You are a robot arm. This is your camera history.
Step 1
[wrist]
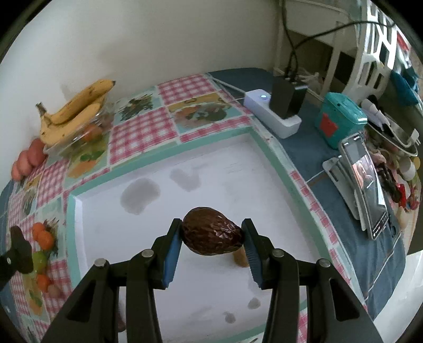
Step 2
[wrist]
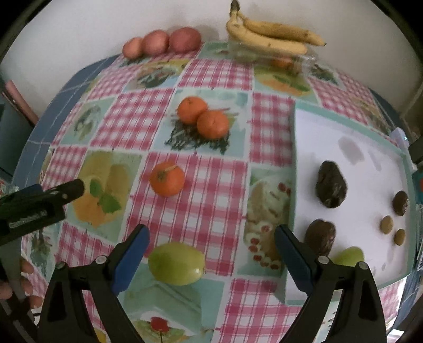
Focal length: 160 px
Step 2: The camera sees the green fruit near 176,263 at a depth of 4.5 inches.
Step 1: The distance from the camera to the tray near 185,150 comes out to 8.3 inches.
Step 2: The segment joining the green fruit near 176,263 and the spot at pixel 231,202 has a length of 3.2 inches.
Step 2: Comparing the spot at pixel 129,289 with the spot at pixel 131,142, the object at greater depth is the spot at pixel 131,142.
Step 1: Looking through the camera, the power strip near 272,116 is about 9.4 inches away.
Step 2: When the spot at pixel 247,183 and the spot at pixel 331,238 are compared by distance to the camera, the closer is the spot at pixel 331,238.
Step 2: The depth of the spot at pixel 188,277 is 4.4 inches.
